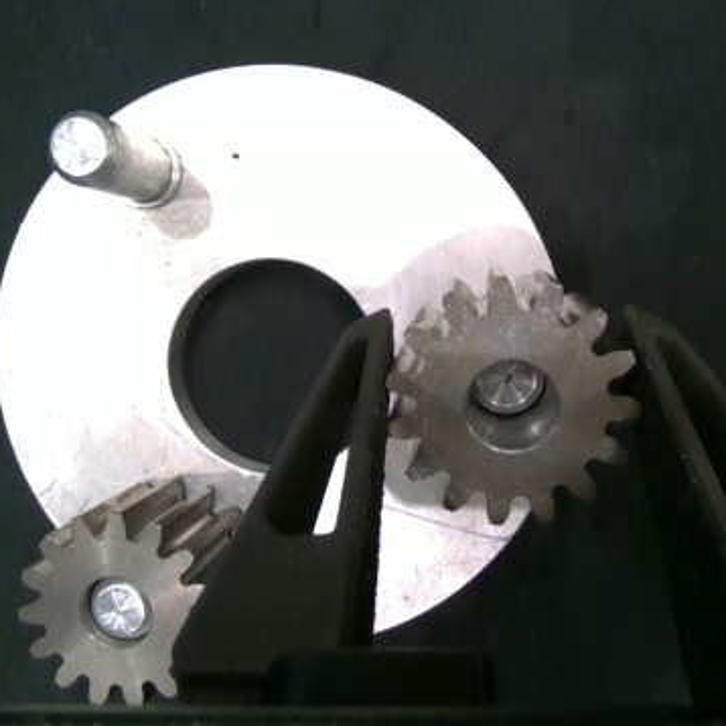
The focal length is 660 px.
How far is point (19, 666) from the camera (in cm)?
17.8
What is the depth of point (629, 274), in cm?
15.6
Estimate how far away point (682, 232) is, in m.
0.155
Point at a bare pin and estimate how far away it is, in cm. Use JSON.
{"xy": [108, 153], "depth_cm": 13.2}
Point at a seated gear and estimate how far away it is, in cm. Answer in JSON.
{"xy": [118, 603], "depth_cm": 13.7}
